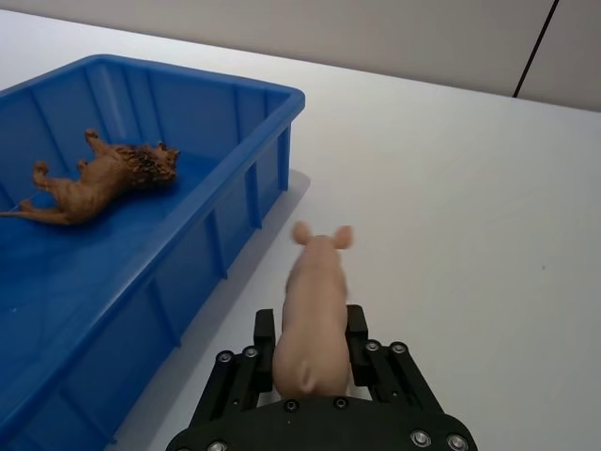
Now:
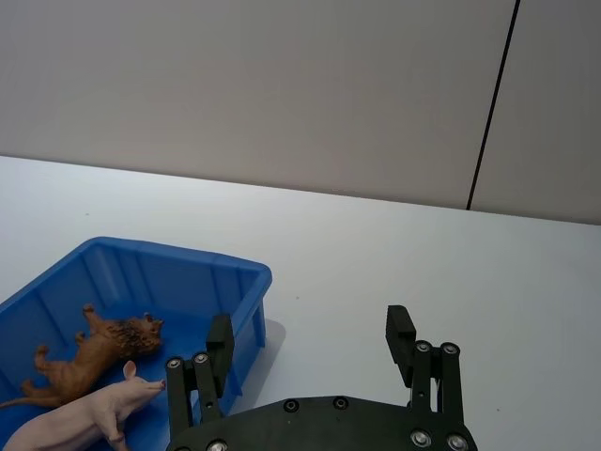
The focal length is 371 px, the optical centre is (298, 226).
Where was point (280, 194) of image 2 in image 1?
[305, 63]
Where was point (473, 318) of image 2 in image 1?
[516, 187]
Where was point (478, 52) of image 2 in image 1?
out of view
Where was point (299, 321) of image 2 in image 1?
[324, 174]
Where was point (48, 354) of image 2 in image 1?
[48, 173]
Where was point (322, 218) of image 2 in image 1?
[351, 87]
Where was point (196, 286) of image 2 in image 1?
[215, 116]
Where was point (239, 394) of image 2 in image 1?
[259, 227]
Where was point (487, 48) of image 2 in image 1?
out of view
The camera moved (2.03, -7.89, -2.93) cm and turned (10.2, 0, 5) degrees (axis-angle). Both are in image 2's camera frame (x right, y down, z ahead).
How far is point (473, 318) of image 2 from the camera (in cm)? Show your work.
In image 1: (516, 187)
Lens distortion: small
With the camera's turn undone = (516, 187) rotated by (-10.2, 0, -5) degrees = (513, 234)
Shift in y = 234 - 318 = -84 px
Pixels from centre = 234 - 226 = 8 px
Depth = (focal length * move down - pixels from centre * move ahead) / shift = (371 * (-7.89) - 8 * (-2.93)) / (-84) = (-2927.19 - (-23.44)) / (-84) = -2903.75 / (-84) = 34.6 cm
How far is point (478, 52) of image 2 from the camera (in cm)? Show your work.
In image 1: out of view, so can't triangulate
Depth by eye ≈ 40.4 cm
